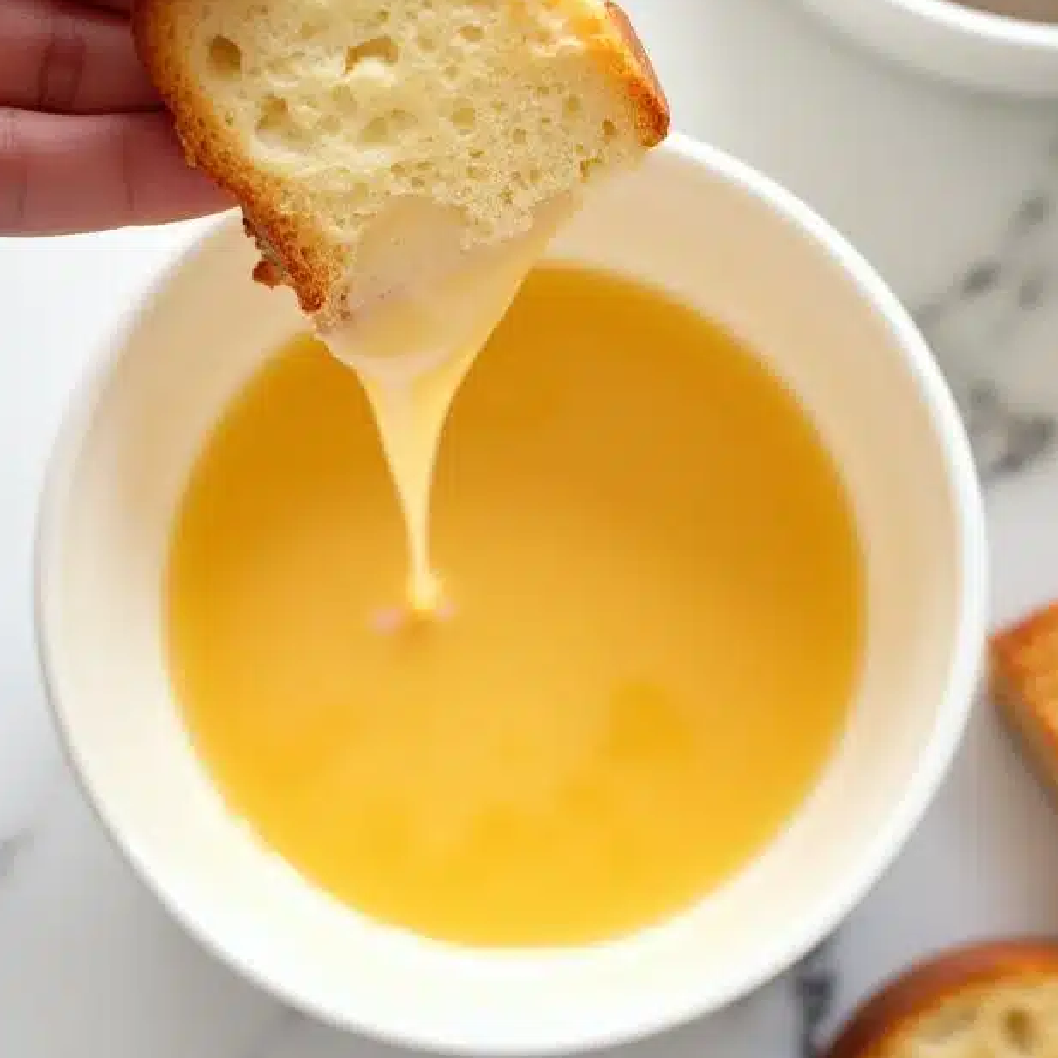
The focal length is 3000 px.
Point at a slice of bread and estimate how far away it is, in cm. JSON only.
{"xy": [396, 9], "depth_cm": 40.7}
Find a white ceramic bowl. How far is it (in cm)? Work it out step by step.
Pixel: (568, 985)
Edges: (71, 757), (978, 496)
Size in pixels = sqrt((978 - 71)^2 + (757 - 496)^2) = 944 px
Real size: about 14.4 cm
Distance from the camera = focal length * real size / size in pixels = 3000 * 14.4 / 944 = 45.8 cm
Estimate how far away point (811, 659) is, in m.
0.487
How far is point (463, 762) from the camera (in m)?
0.483
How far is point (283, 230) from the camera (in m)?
0.415
